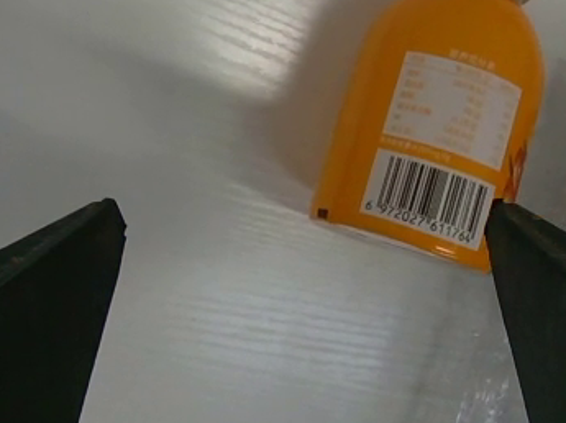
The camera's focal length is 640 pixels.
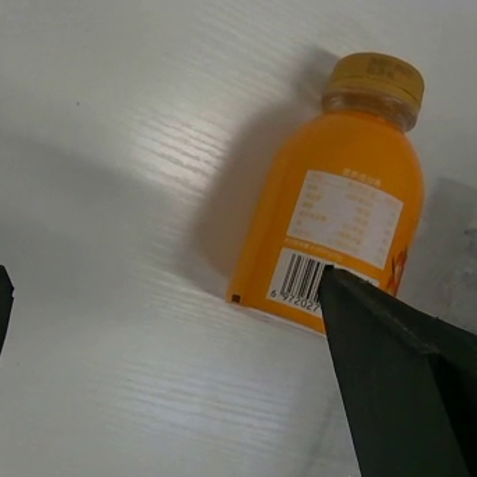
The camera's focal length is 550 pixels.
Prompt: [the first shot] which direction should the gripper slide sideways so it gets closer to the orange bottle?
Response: Right

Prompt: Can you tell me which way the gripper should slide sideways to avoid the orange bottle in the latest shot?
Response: Left

